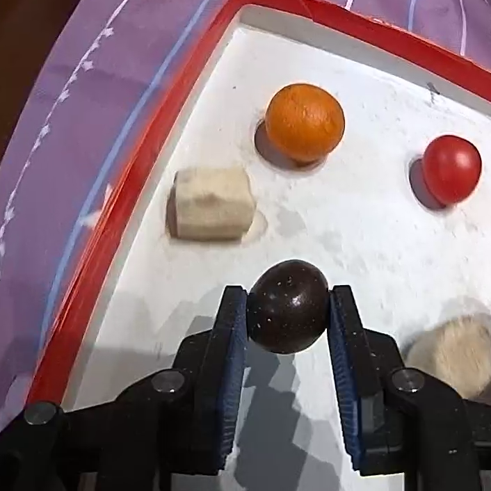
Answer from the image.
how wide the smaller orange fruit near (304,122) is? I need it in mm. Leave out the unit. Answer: 35
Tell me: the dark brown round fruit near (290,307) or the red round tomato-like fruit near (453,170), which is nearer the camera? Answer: dark brown round fruit
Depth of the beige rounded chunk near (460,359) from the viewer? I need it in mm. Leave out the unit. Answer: 140
